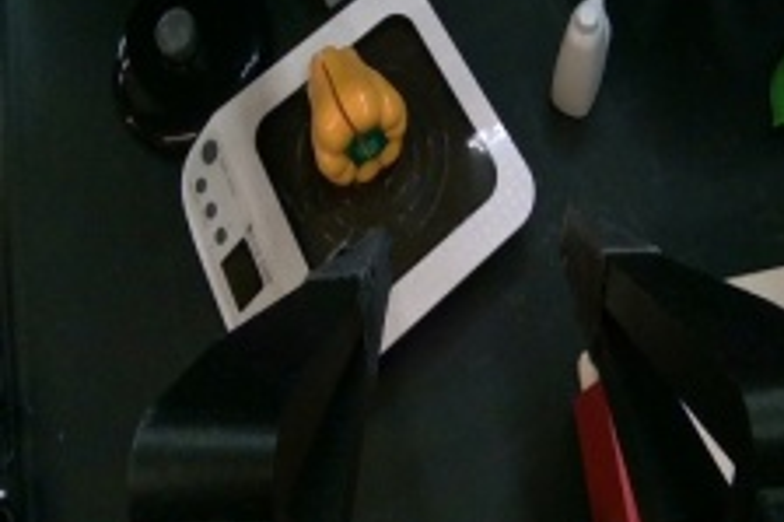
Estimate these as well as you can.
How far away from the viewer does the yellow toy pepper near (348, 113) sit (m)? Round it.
0.29m
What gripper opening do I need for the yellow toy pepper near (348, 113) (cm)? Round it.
5cm
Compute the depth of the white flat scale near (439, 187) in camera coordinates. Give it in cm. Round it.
32cm
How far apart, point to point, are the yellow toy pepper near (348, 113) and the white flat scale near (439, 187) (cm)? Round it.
6cm
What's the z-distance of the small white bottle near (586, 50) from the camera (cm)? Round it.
31cm
